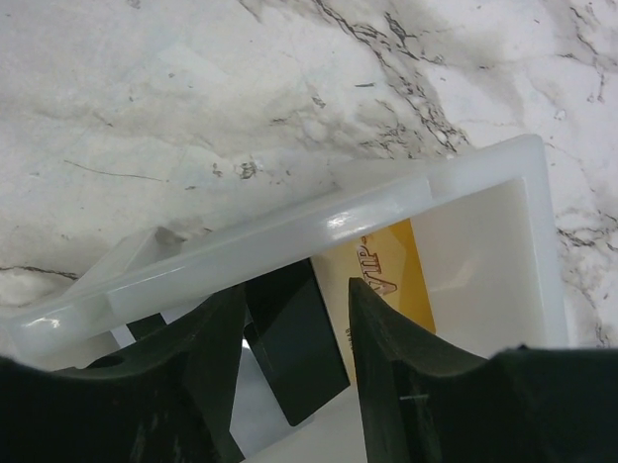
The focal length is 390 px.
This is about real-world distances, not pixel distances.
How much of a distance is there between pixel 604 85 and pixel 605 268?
0.11 m

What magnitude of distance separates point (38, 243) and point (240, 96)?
0.324 ft

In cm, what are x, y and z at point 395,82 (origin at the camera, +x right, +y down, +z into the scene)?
(4.0, -6.8, 17.8)

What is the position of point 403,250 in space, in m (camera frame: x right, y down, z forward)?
(0.045, 0.009, 0.184)

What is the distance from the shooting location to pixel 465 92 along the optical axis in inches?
7.41

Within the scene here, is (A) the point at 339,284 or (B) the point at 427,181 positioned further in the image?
(A) the point at 339,284

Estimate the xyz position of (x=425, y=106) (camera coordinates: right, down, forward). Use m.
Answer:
(0.055, -0.060, 0.184)

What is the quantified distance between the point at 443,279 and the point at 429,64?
0.10 metres

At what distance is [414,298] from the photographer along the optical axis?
191 millimetres

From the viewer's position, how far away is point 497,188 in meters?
0.12

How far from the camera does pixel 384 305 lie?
0.11 metres

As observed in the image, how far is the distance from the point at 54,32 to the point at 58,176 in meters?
0.05

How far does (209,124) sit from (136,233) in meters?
0.05

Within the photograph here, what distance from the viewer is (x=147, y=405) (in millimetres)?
62

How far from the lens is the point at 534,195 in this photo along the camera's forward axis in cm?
11.1

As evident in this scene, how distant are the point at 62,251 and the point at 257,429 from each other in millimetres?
113

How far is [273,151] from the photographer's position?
169 millimetres

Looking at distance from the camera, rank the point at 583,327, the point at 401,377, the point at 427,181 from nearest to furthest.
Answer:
the point at 401,377, the point at 427,181, the point at 583,327

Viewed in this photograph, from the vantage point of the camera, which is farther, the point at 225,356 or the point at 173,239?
the point at 173,239

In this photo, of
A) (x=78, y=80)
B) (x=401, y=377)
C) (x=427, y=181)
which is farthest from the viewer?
(x=78, y=80)

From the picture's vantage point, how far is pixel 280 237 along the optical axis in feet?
0.32

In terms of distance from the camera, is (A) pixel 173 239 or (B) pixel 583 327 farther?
(B) pixel 583 327

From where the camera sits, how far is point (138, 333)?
0.15 m
